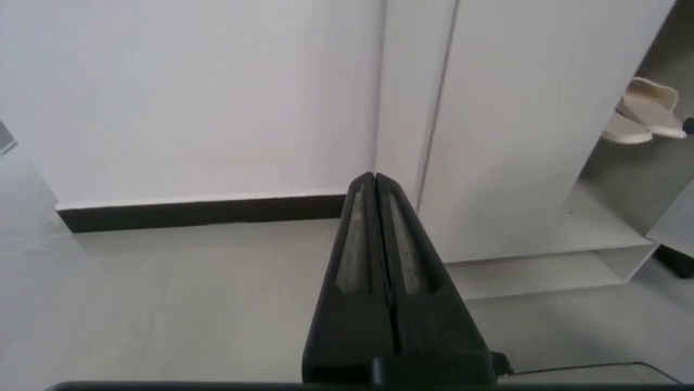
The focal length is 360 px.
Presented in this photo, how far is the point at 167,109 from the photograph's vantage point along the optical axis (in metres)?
0.561

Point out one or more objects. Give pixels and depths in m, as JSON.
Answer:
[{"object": "white slippers", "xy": [645, 109], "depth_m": 0.485}, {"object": "floor", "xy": [163, 315], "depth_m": 0.550}]

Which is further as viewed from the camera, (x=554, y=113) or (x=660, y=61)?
(x=660, y=61)

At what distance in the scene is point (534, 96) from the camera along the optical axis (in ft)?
1.210

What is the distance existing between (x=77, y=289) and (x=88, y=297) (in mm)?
30

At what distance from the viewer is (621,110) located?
494 millimetres

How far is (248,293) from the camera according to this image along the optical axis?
0.587 metres

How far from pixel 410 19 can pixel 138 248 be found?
601mm

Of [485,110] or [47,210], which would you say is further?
[47,210]

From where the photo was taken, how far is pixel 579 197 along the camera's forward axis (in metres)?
0.634

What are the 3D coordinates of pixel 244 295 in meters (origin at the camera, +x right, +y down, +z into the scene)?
(-0.168, 0.157, 0.583)

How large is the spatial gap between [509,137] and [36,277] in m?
0.766

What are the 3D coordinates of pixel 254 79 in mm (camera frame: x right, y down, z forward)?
(-143, -187, 547)

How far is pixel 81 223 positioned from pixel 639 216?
0.991 m

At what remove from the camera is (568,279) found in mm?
626

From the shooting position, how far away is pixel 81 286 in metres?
0.587

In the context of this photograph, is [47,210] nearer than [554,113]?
No

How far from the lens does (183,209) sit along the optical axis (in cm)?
68.0
